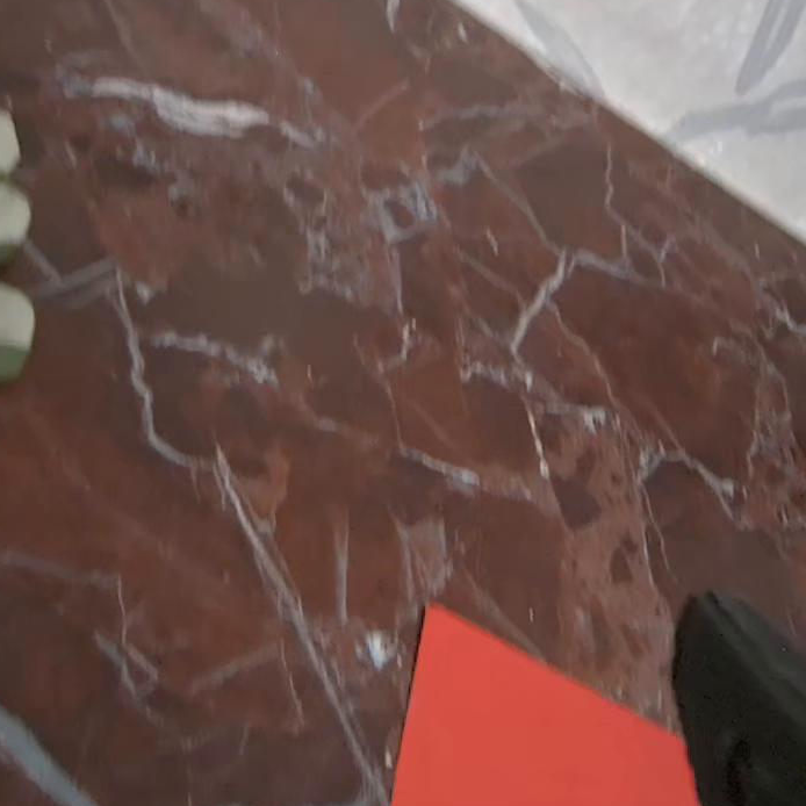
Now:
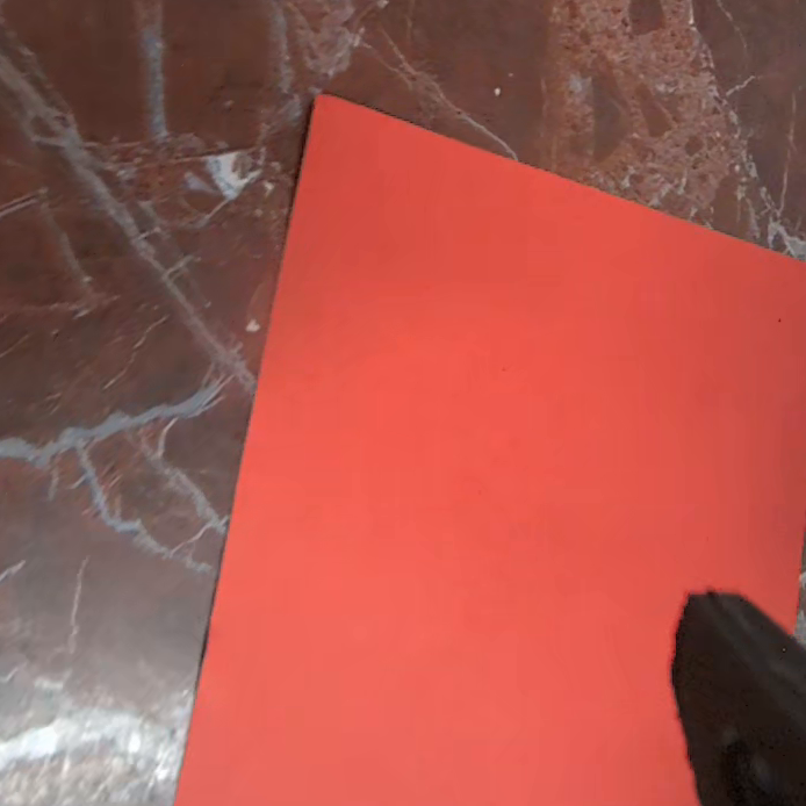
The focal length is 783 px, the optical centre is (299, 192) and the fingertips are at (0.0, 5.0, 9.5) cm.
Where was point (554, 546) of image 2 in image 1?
out of view
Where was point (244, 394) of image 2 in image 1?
out of view
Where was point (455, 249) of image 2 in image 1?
[510, 724]
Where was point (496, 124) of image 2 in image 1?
[532, 637]
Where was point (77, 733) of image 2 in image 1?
out of view
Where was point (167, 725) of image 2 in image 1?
out of view
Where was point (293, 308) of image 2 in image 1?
[412, 752]
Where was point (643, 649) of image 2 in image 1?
out of view
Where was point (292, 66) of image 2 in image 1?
[413, 583]
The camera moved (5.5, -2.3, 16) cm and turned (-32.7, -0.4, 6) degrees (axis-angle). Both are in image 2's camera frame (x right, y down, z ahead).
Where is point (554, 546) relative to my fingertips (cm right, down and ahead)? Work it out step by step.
In image 1: out of view, so can't triangulate
Depth by eye ≈ 21.0 cm
Right of the camera ≈ 6.9 cm
Down from the camera ≈ 8.9 cm
Offset = (right, down, depth) - fingertips = (6.9, 8.9, 21.0) - (0.0, 5.0, 9.5) = (6.9, 3.9, 11.5) cm
Would closing now pinch that exact spot? no
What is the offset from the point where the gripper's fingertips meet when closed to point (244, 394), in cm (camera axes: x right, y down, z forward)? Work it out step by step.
In image 1: out of view, so can't triangulate
Depth by eye ≈ 17.5 cm
Right of the camera ≈ -1.2 cm
Down from the camera ≈ 4.2 cm
Offset = (right, down, depth) - fingertips = (-1.2, 4.2, 17.5) - (0.0, 5.0, 9.5) = (-1.2, -0.8, 8.0) cm
Would closing now pinch that exact spot? no
